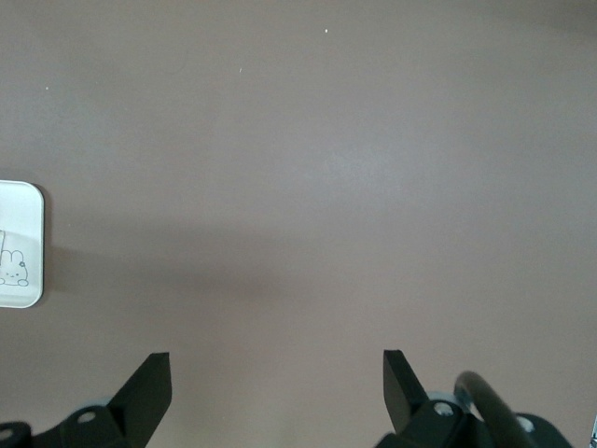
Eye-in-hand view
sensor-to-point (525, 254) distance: 24.8 inches
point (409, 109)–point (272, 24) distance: 10.5 inches
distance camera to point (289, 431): 26.2 inches
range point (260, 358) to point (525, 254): 19.9 inches
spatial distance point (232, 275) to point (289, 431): 12.3 inches
